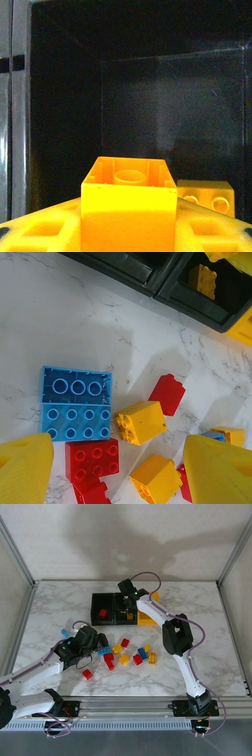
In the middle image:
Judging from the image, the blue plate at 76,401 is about 64 mm long.
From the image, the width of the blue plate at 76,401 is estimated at 30 mm.
